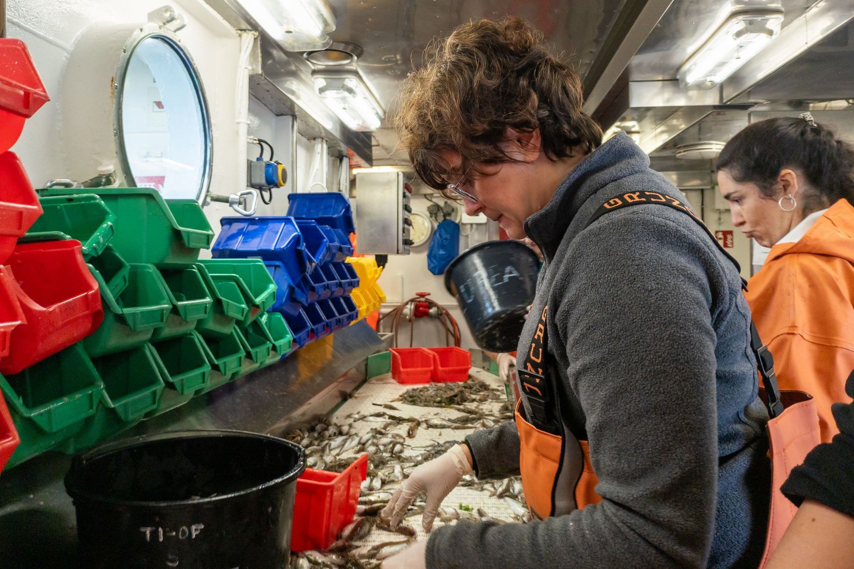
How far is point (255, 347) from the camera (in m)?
2.29
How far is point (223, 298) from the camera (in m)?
1.94
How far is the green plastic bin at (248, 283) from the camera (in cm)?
232.6
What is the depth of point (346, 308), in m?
3.67
